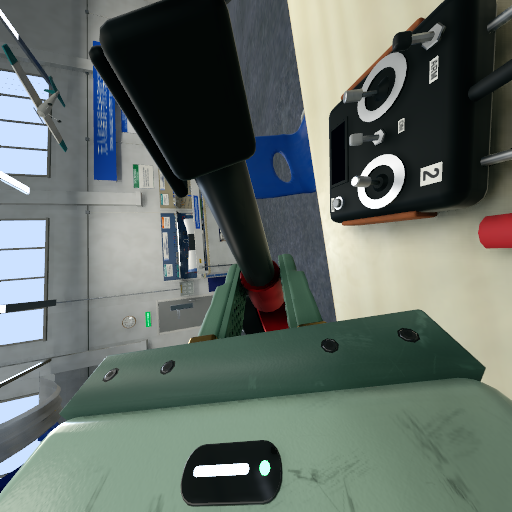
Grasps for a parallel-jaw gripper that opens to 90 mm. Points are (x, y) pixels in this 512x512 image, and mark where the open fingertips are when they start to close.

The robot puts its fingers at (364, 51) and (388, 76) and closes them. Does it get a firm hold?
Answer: No

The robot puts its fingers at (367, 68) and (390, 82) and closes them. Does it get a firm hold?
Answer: No

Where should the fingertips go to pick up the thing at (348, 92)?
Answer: [[367, 80], [370, 109]]

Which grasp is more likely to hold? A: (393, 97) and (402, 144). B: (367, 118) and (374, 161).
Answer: B

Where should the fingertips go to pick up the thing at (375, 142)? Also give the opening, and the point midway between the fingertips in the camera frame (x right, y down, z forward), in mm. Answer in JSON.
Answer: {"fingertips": [[370, 123], [375, 152]], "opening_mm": 33, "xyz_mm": [128, -129, 208]}

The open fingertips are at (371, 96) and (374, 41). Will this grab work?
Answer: No

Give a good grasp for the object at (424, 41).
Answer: [[423, 18], [423, 62]]

